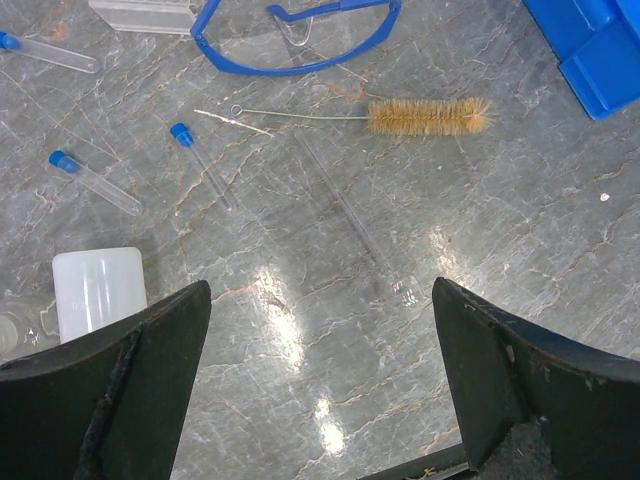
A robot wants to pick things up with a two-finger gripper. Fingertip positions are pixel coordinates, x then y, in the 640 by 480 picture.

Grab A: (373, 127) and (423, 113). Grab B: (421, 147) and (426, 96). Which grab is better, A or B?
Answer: B

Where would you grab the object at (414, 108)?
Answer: [[420, 149], [422, 93]]

